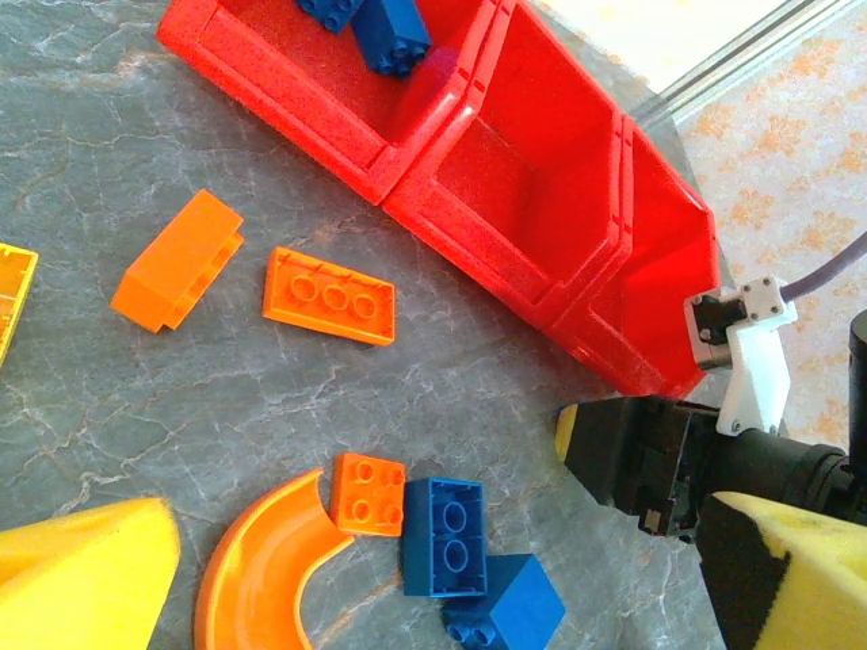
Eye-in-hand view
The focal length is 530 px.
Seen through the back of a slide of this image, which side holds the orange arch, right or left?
Right.
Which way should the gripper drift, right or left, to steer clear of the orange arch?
Right.
